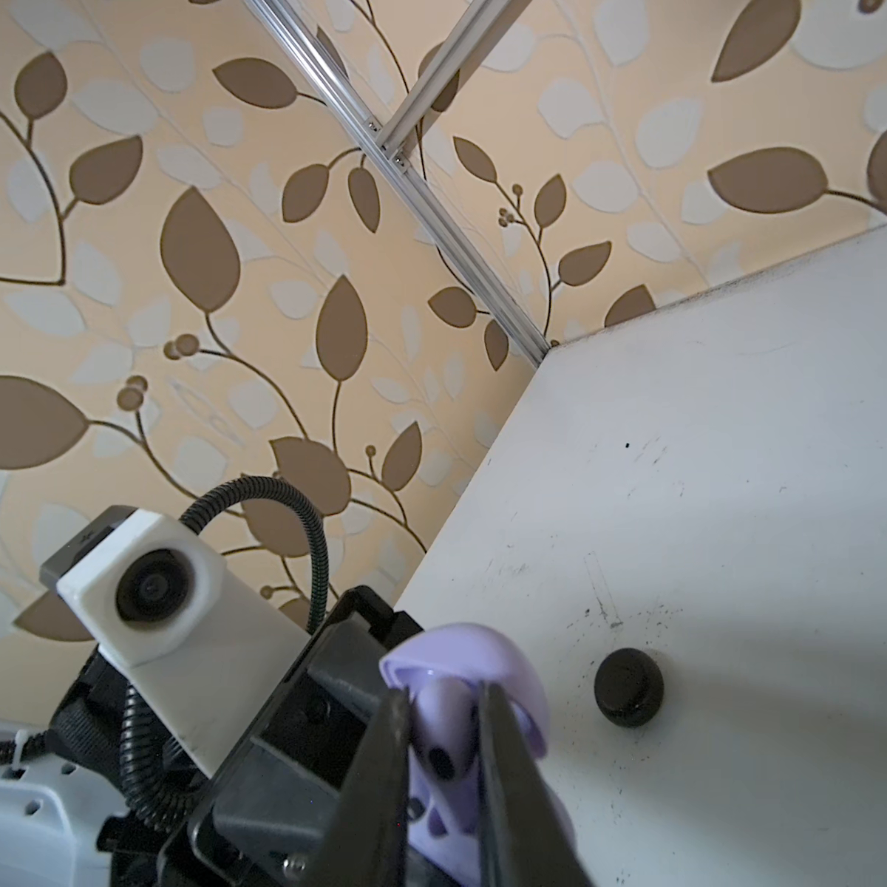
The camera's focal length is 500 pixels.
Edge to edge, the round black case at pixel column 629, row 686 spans 0.046 m.
